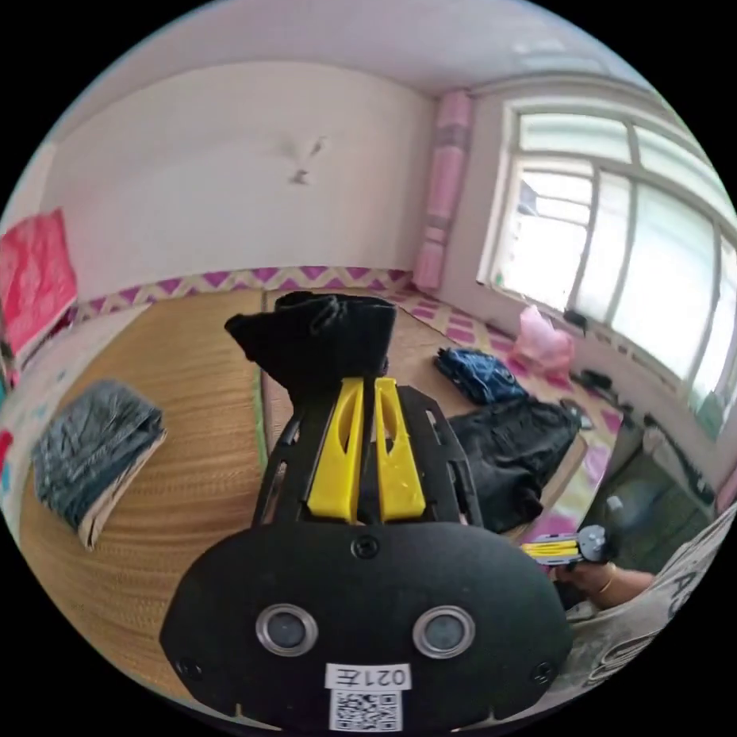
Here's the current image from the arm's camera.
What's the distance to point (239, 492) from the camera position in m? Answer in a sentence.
From the viewpoint of this photo, point (239, 492) is 0.42 m away.
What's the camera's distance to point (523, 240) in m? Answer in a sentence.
The image puts point (523, 240) at a depth of 1.61 m.
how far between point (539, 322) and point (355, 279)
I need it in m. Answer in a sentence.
Point (539, 322) and point (355, 279) sit about 1.88 m from each other.
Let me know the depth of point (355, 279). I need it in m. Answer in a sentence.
The distance from the camera to point (355, 279) comes out to 2.40 m.
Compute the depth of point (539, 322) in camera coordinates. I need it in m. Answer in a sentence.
From the viewpoint of this photo, point (539, 322) is 1.14 m away.
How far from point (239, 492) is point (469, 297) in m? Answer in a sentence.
The direct distance between point (469, 297) and point (239, 492) works out to 2.31 m.
